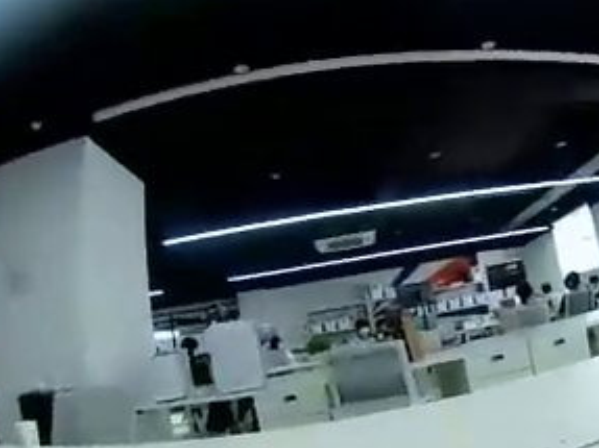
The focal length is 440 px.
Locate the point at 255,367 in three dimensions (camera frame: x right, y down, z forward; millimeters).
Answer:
(-278, 811, 2445)

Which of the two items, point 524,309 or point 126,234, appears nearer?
point 126,234

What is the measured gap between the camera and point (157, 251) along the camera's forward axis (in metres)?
5.345

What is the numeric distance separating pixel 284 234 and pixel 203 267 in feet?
3.954

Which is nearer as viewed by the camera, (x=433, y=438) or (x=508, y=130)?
(x=433, y=438)

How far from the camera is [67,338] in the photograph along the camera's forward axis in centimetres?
249.1

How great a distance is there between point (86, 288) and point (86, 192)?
66.0 cm

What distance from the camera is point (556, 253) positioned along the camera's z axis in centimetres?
493.0

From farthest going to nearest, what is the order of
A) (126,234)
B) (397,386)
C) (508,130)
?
(508,130) → (126,234) → (397,386)

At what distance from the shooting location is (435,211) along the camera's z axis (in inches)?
199.37

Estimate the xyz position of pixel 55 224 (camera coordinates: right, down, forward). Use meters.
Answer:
(-1.722, -0.038, 2.721)

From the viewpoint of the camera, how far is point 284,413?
2218 millimetres

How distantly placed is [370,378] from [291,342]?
3.011m

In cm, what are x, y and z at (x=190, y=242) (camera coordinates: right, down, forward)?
(-131.6, 20.2, 519.0)

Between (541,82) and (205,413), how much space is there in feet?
14.057

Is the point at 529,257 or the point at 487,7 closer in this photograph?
the point at 487,7

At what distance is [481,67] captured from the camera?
9.786ft

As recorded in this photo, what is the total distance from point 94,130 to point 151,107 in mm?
523

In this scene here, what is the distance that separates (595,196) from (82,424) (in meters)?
5.803

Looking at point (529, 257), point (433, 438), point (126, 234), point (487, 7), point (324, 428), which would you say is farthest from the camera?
point (529, 257)

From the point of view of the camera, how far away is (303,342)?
501.8 centimetres

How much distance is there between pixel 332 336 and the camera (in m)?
4.970

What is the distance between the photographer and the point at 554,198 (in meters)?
4.845
